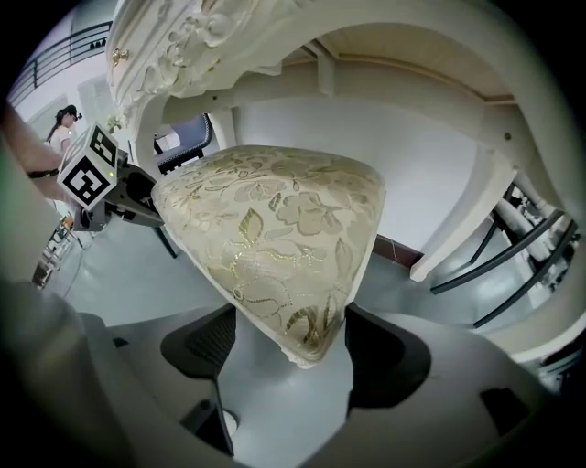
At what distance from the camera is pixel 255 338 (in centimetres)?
29.8

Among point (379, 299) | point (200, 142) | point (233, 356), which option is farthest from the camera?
point (200, 142)

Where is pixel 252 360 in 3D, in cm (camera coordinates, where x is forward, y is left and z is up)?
(26.2, 9.5, -30.3)

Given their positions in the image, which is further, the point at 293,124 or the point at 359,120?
the point at 293,124

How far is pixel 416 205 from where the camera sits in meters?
0.330

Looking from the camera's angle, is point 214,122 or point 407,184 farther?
point 214,122

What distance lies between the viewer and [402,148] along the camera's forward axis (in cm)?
27.4

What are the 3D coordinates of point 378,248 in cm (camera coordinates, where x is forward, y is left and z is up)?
(45.2, -31.6, -4.2)

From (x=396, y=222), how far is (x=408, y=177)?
14.9cm

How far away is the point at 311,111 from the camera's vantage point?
33.4 centimetres

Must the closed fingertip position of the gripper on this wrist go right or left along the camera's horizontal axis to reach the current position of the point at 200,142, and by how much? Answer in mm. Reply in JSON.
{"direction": "left", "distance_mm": 427}

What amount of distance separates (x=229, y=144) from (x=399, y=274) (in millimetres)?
868

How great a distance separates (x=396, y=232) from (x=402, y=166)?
214mm

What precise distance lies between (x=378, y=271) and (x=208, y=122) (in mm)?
902

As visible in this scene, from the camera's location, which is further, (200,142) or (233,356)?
(200,142)

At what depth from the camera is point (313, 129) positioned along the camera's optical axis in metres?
0.369

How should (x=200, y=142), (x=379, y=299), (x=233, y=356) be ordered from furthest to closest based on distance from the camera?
(x=200, y=142), (x=379, y=299), (x=233, y=356)

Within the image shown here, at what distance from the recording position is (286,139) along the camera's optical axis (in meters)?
0.436

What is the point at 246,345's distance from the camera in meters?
0.287

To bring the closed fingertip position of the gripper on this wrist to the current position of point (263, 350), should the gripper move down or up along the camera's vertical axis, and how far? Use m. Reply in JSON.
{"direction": "down", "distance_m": 0.228}

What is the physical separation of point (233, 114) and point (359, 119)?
505mm

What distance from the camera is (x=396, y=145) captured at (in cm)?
27.8

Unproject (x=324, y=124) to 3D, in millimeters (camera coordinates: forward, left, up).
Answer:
(344, -100, 339)

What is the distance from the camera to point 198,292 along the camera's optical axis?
0.378 meters

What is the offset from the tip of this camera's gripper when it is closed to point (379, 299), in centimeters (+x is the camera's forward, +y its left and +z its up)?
(25.4, -27.7, -14.0)

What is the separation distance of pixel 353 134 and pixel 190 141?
2.387ft

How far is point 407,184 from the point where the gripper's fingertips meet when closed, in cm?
45.2
